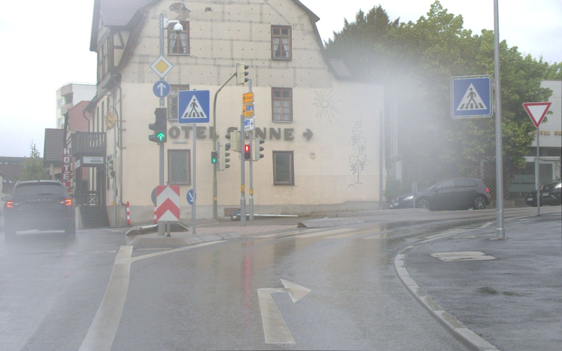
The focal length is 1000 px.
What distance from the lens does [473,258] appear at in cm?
1566

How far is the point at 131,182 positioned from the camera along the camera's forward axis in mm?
46013

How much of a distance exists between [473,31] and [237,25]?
575 inches

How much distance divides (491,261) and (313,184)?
1314 inches

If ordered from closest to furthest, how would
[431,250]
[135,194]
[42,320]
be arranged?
[42,320] → [431,250] → [135,194]

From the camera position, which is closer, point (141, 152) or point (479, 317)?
point (479, 317)

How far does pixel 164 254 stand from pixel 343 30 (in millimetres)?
47602

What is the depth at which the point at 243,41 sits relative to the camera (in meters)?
47.8

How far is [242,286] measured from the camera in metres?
21.5

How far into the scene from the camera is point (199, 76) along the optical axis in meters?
47.1

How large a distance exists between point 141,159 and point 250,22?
837 centimetres

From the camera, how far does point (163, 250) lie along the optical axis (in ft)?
62.0

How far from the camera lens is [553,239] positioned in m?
19.0

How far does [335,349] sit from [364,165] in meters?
40.9

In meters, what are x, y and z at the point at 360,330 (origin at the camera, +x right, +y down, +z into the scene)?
(0.76, 1.47, 9.39)

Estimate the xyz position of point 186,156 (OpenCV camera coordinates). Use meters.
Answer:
(-4.33, -0.74, 46.82)

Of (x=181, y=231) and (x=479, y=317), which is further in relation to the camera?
(x=181, y=231)

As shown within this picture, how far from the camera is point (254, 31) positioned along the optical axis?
1891 inches

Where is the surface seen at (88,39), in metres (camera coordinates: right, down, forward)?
(-4.31, -2.98, 22.68)

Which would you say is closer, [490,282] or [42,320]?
[42,320]

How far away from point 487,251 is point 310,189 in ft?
104

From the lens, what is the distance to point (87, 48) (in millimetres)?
22331

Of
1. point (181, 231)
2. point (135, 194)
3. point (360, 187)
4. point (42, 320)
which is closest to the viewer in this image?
point (42, 320)
